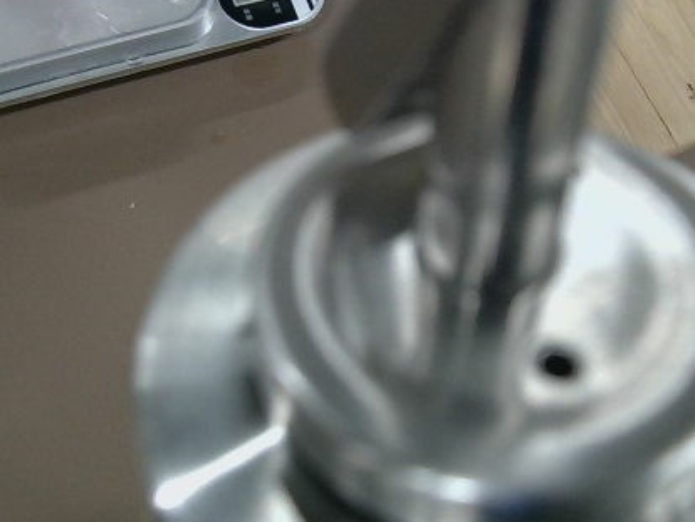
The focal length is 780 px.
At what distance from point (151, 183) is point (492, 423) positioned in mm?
261

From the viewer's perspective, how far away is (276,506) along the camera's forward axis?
130 mm

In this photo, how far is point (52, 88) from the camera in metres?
0.335

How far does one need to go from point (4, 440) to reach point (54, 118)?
14.3 cm

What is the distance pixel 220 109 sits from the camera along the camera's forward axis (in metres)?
0.367

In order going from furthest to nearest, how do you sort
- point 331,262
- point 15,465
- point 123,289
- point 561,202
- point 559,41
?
point 123,289, point 15,465, point 331,262, point 561,202, point 559,41

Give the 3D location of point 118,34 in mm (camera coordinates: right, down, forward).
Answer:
(-98, -97, 330)

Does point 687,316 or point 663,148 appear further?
point 663,148

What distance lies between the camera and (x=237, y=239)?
0.156 meters

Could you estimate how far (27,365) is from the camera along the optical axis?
0.323 metres

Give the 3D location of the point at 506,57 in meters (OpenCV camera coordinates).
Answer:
(0.019, -0.024, 0.092)

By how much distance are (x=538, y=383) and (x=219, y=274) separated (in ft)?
0.217

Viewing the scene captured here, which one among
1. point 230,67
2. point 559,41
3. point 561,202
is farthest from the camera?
point 230,67

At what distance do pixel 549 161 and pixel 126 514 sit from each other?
26.4 centimetres

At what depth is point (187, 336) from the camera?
0.147 meters

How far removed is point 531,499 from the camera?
0.117 metres

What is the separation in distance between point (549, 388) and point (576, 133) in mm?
44

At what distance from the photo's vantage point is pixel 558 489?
0.117 metres

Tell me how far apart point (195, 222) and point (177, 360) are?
8.41 inches

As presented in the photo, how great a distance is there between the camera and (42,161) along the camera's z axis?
347 mm

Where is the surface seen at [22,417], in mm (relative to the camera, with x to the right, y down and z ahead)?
(-132, 63, 318)

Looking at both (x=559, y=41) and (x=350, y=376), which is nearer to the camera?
(x=559, y=41)

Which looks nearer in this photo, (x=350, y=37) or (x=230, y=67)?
(x=350, y=37)
